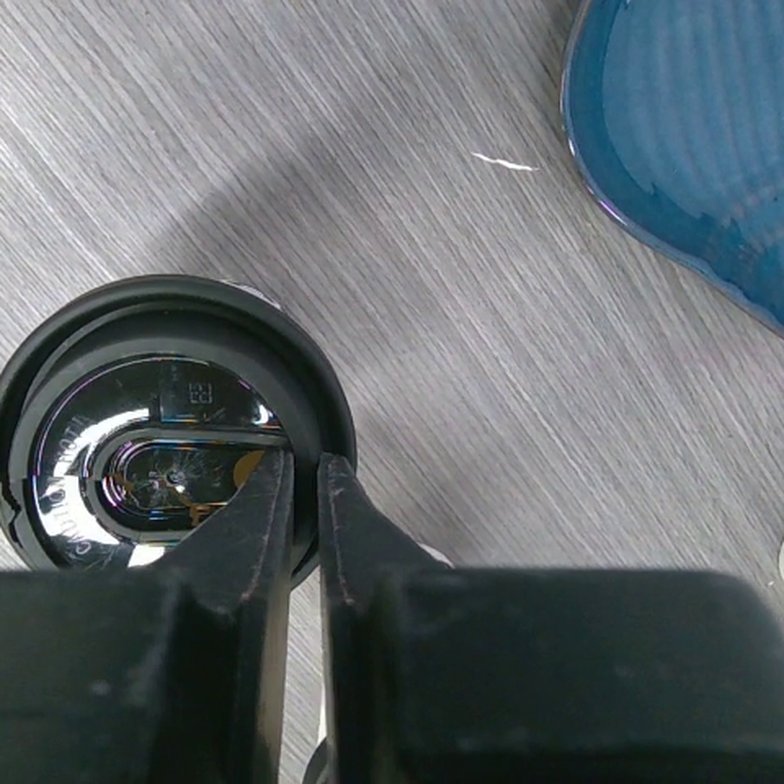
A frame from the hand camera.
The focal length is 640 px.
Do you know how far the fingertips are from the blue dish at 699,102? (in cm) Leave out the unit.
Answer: 20
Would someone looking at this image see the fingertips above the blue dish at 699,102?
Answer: no
